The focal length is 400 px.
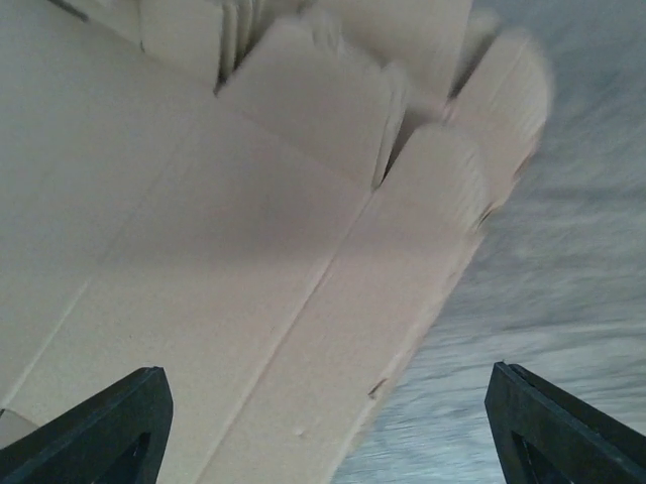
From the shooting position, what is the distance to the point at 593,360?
7.64 inches

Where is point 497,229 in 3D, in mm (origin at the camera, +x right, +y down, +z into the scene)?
(87, -8, 201)

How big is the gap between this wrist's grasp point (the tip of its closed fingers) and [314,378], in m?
0.088

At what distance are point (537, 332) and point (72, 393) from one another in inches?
8.73

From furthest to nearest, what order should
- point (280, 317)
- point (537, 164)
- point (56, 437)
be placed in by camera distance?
point (537, 164) > point (280, 317) > point (56, 437)

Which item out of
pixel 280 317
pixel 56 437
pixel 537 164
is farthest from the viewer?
pixel 537 164

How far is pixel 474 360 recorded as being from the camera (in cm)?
19.6

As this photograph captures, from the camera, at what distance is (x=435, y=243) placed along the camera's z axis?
0.187 m

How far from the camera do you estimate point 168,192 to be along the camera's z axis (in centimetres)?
18.7

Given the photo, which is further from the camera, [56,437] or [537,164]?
[537,164]

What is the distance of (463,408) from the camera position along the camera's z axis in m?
0.195

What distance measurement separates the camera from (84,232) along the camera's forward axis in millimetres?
185

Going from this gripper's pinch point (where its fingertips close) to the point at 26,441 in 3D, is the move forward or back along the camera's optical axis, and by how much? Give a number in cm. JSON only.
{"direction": "back", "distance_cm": 3.4}

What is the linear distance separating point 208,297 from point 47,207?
90 millimetres

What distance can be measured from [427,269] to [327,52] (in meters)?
0.107

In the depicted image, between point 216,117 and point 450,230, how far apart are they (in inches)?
4.92

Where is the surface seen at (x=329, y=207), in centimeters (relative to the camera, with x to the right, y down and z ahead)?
(0.1, -1.8, 18.9)

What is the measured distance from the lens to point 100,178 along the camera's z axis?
0.188 meters

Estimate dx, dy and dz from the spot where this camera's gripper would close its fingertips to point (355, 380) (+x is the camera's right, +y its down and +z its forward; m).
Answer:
(0.012, 0.026, 0.084)

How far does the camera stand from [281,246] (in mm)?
186

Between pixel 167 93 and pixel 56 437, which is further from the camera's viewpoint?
pixel 167 93

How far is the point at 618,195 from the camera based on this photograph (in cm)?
20.0

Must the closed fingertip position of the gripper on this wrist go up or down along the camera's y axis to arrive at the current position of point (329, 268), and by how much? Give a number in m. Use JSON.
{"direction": "up", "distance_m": 0.024}

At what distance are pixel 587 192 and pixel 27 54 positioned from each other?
29.2 centimetres

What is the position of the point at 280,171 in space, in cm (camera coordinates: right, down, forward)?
(-2.2, -3.5, 18.9)

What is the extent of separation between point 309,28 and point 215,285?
0.121 meters
